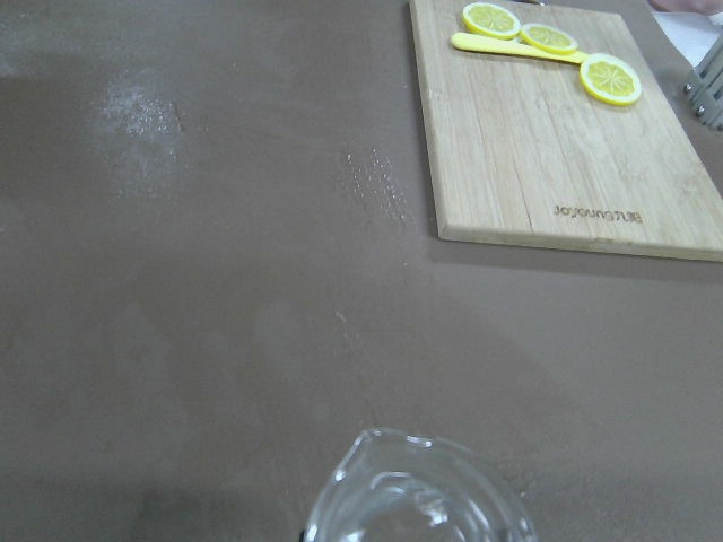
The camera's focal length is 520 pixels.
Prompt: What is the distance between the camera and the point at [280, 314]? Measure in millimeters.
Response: 319 mm.

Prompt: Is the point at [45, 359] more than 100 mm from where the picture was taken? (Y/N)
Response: Y.

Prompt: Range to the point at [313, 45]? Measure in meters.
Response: 0.486 m.

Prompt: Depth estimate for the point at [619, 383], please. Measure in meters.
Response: 0.328 m.

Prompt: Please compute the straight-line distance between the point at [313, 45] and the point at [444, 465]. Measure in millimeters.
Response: 387 mm.

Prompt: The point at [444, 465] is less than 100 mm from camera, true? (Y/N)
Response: N.

